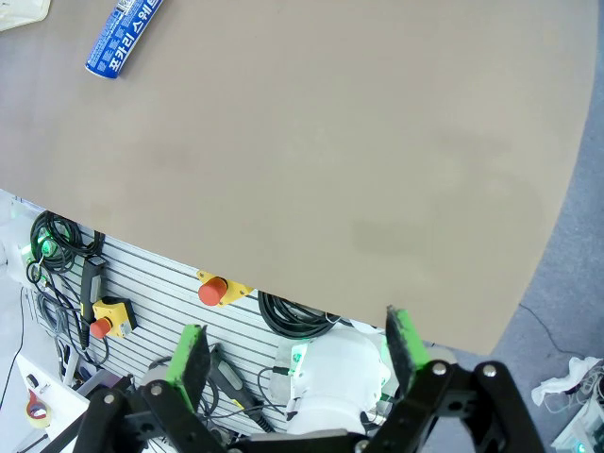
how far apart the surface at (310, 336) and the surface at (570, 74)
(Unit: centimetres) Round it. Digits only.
55
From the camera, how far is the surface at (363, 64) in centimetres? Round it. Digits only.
32
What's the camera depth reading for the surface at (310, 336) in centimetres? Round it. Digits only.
56
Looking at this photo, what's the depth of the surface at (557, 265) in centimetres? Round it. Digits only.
114
